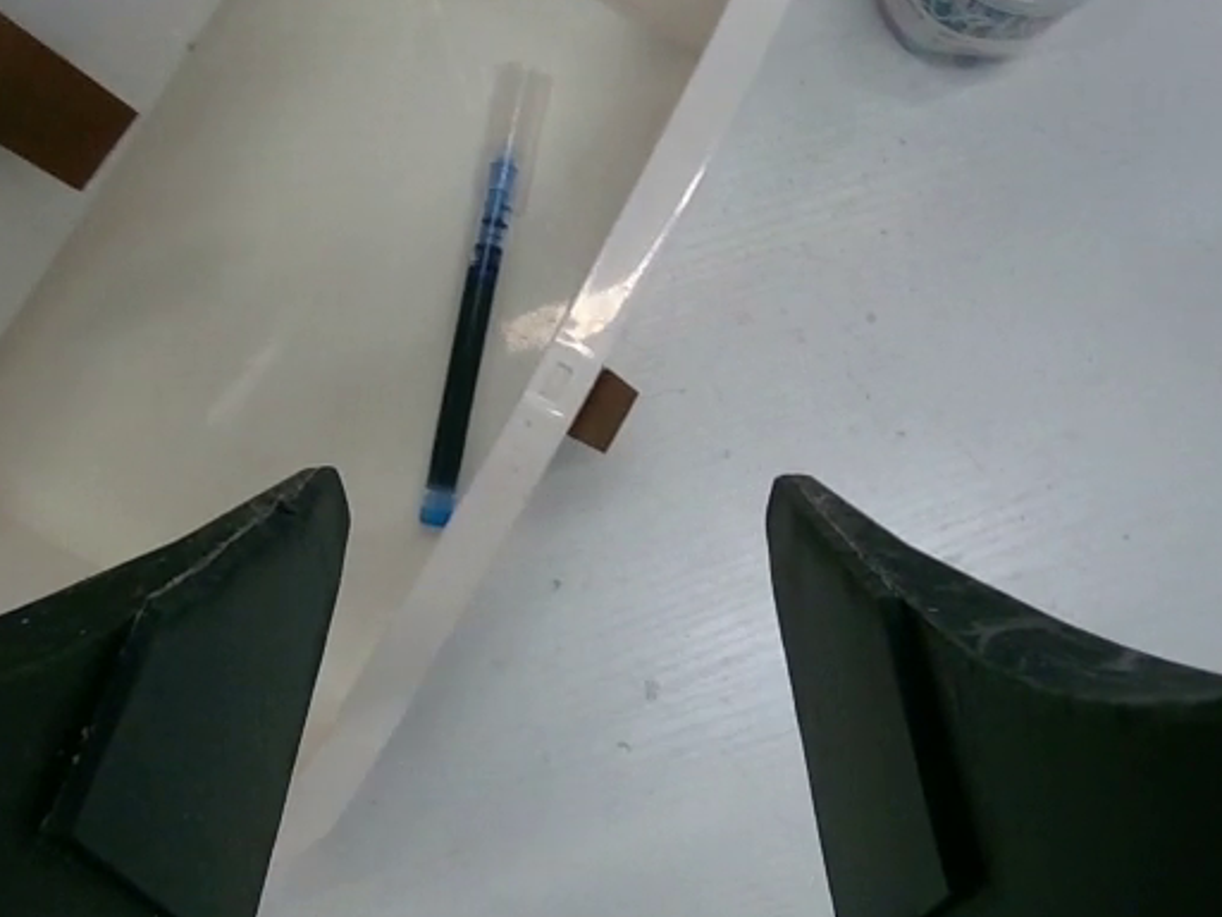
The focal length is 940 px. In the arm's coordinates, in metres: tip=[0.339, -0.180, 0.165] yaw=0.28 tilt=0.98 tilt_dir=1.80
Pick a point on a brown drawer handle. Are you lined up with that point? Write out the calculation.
Brown drawer handle: at (1, 82)
Going straight down, the gripper lands at: (542, 487)
Offset right in the image: about -0.098 m
Offset up in the image: about 0.072 m
Image right, in the arm's axes = (cos(yaw), sin(yaw)) = (cos(0.28), sin(0.28)) = (0.961, 0.276)
Image up, in the arm's axes = (-sin(yaw), cos(yaw)) = (-0.276, 0.961)
Move = offset right * image right + offset up * image up = -0.098 * (0.961, 0.276) + 0.072 * (-0.276, 0.961) = (-0.114, 0.042) m
Goal = tip + move = (0.339, -0.180) + (-0.114, 0.042) = (0.225, -0.138) m
Distance to move = sqrt((-0.114)^2 + 0.042^2) = 0.121 m
Lined up (within 0.02 m)? 0.121 >= 0.02, so no
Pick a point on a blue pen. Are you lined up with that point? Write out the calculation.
Blue pen: at (521, 94)
Going straight down, the gripper lands at: (542, 487)
Offset right in the image: about -0.007 m
Offset up in the image: about 0.124 m
Image right, in the arm's axes = (cos(yaw), sin(yaw)) = (cos(0.28), sin(0.28)) = (0.961, 0.276)
Image up, in the arm's axes = (-sin(yaw), cos(yaw)) = (-0.276, 0.961)
Move = offset right * image right + offset up * image up = -0.007 * (0.961, 0.276) + 0.124 * (-0.276, 0.961) = (-0.041, 0.117) m
Goal = tip + move = (0.339, -0.180) + (-0.041, 0.117) = (0.298, -0.063) m
Distance to move = sqrt((-0.041)^2 + 0.117^2) = 0.124 m
Lined up (within 0.02 m)? 0.124 >= 0.02, so no
